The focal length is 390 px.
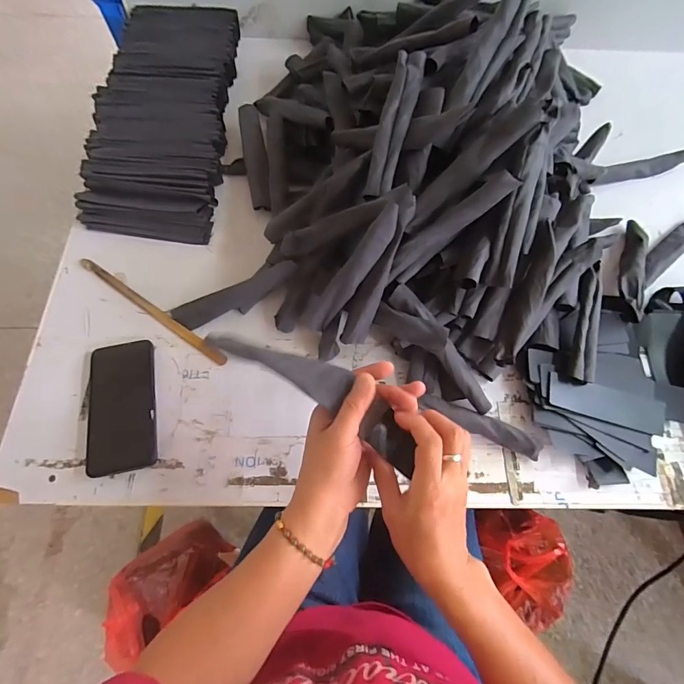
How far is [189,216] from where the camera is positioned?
1.933 ft

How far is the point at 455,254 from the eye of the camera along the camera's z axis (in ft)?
1.556

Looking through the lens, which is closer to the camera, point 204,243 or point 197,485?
point 197,485

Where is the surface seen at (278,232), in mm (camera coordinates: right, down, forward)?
(-86, -150, 536)

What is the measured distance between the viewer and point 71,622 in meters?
1.053

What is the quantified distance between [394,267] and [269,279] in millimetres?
183

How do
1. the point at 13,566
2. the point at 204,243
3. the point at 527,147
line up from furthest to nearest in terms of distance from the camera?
the point at 13,566 → the point at 204,243 → the point at 527,147

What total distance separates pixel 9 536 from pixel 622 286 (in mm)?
1610

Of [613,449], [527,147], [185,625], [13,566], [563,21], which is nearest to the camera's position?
[185,625]

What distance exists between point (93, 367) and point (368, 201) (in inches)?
16.14

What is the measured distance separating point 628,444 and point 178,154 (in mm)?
736

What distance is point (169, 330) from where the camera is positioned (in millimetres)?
543

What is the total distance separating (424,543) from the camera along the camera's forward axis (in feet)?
1.041

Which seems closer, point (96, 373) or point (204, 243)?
point (96, 373)

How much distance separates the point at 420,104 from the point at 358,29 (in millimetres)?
303

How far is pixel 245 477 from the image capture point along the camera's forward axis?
0.476m

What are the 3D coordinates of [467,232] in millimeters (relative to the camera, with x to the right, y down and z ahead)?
(151, -131, 472)

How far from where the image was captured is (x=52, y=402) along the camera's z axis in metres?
0.497

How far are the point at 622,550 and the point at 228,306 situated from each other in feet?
4.395

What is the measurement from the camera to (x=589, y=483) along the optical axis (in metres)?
0.483

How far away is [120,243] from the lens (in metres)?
0.596

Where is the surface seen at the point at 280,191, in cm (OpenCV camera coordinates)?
(-9.7, -23.5, 61.2)

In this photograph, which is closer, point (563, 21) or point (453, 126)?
point (453, 126)
